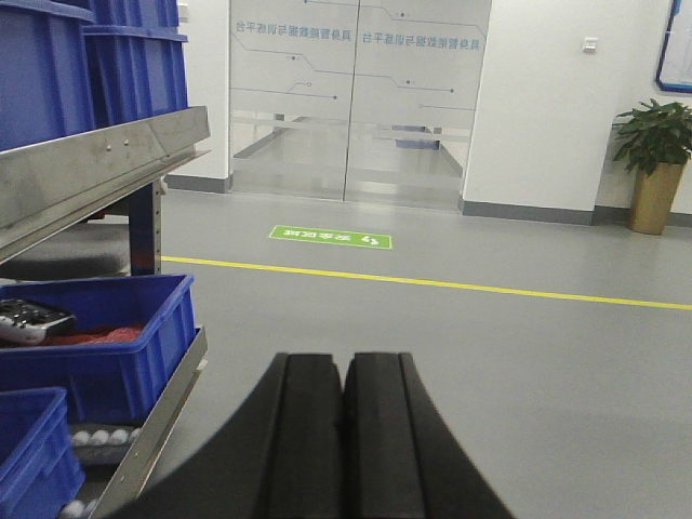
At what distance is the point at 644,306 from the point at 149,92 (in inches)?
96.13

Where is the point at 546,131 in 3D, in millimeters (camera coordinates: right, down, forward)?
(1480, -723, 3713)

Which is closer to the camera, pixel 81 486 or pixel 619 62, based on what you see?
pixel 81 486

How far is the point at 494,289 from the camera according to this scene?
8.451ft

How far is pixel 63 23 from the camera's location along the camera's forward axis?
2.124 ft

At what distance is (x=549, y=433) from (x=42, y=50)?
5.148 feet

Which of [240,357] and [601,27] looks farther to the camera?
[601,27]

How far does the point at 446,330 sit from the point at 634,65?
2785 millimetres

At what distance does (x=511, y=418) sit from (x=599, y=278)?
5.027 feet

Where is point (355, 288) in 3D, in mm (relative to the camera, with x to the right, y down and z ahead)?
(101, 245, 2470)

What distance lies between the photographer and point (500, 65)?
362.1cm

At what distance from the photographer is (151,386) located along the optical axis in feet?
3.396

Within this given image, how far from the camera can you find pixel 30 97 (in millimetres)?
598

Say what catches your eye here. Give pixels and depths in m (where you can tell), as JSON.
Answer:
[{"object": "metal rack", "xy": [109, 151], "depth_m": 0.751}, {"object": "floor", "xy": [519, 369], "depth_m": 1.892}, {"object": "glass doors", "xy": [357, 97]}]

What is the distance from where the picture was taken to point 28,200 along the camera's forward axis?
1.845ft

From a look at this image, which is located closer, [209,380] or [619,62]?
[209,380]

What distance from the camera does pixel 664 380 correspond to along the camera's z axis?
1895 mm

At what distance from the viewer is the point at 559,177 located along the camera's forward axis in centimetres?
379.3
